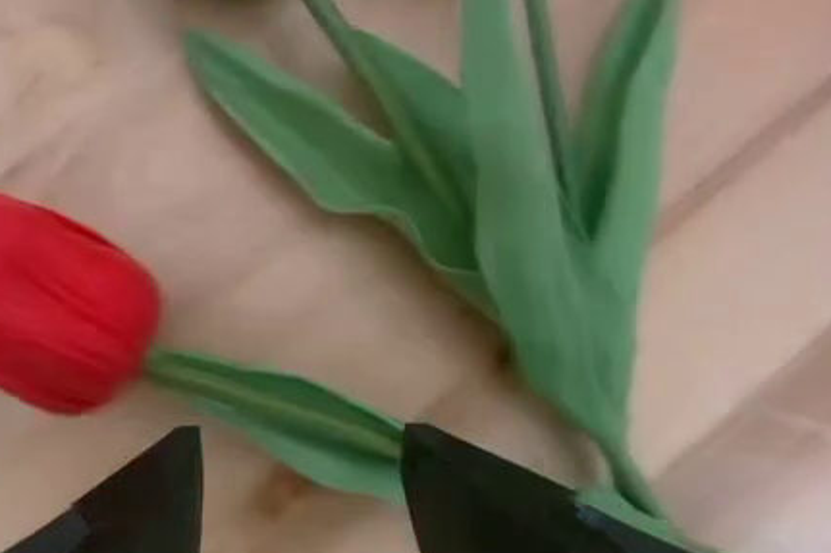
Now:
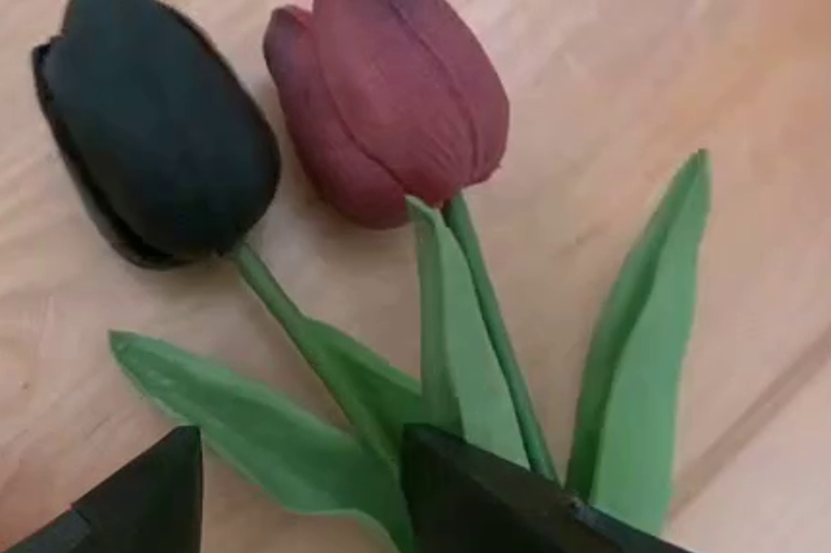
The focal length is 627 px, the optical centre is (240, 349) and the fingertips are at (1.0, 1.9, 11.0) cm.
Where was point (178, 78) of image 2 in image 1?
out of view
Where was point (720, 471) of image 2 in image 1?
[705, 204]
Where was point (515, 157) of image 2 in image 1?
out of view
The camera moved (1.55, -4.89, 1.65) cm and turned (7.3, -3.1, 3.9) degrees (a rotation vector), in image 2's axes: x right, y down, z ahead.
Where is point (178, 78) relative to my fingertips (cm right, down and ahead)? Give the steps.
In image 1: out of view, so can't triangulate
Estimated depth ≈ 9.9 cm
Right of the camera = (x - centre x) * depth / focal length = (178 - 240) * 9.9 / 627 = -1.0 cm
Down from the camera = (y - centre y) * depth / focal length = (78 - 349) * 9.9 / 627 = -4.3 cm
From the fingertips = (right, down, depth) - fingertips = (-1.0, -4.3, 9.9) - (1.0, 1.9, 11.0) = (-2.0, -6.2, -1.1) cm
Between the fingers? no
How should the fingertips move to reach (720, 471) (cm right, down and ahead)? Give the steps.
In image 1: (705, 204)
Lens distortion: small
Corrected for the turn = (705, 204) rotated by (-7.3, 3.1, -3.9) degrees = (739, 249)
Disparity in y = 249 - 471 = -222 px
Pixels from centre = 249 - 349 = -100 px
Depth = (focal length * move down - pixels from centre * move ahead) / disparity = (627 * (-4.89) - (-100) * 1.65) / (-222) = (-3066.03 - (-165)) / (-222) = -2901.03 / (-222) = 13.1 cm
Right of the camera ≈ 10.2 cm
Down from the camera ≈ 2.6 cm
From the fingertips = (right, down, depth) - fingertips = (10.2, 2.6, 13.1) - (1.0, 1.9, 11.0) = (9.2, 0.7, 2.1) cm
Between the fingers? no
